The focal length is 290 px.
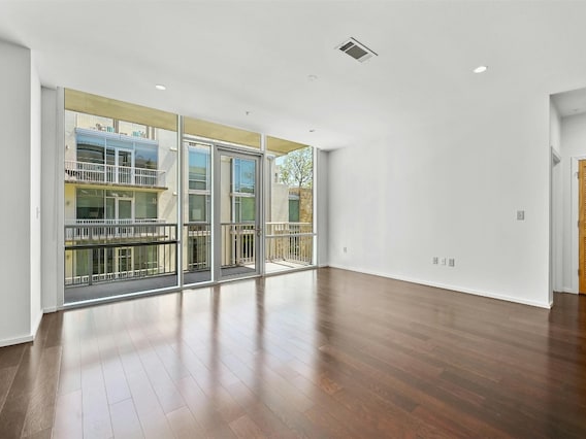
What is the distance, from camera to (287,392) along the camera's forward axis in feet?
6.16

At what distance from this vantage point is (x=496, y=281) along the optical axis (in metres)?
4.02

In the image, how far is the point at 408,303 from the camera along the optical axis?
3.80m

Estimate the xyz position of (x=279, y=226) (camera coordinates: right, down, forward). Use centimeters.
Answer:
(-29, 14, 601)

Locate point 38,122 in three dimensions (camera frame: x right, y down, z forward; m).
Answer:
(-2.78, -1.07, 3.16)

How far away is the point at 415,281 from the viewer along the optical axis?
4959mm

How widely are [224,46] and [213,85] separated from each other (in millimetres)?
814

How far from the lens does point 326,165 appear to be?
6.63 metres

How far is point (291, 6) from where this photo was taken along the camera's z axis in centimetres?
209

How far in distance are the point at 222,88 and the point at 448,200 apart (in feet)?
12.3

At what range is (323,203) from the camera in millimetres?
6609

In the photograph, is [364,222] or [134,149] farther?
[364,222]

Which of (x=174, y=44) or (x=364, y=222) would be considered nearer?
(x=174, y=44)

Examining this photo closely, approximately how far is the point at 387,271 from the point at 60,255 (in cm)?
504

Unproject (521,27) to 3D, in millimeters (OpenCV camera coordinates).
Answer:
(1836, -1543, 2274)

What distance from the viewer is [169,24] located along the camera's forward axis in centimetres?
230

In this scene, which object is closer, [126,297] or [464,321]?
[464,321]

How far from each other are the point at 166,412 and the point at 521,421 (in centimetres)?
201

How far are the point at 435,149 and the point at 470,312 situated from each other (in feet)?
8.60

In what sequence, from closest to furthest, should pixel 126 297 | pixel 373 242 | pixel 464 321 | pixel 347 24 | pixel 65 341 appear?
1. pixel 347 24
2. pixel 65 341
3. pixel 464 321
4. pixel 126 297
5. pixel 373 242

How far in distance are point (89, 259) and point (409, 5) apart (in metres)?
5.00

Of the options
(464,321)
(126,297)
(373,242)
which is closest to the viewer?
(464,321)

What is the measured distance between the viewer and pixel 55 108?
3445 millimetres
